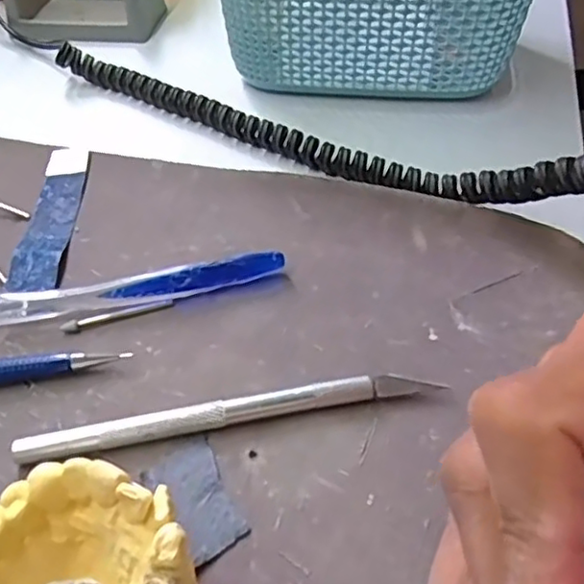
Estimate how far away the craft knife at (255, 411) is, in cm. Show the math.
Edges: (12, 455), (429, 381)
Actual size parallel to the image plane ≈ 13.6 cm
Size in the image = √((429 − 12)² + (455 − 381)²) = 424 px
Focal length ≈ 650 px
Depth = focal length × actual size / size in the image = 650 × 13.6 / 424 = 20.8 cm
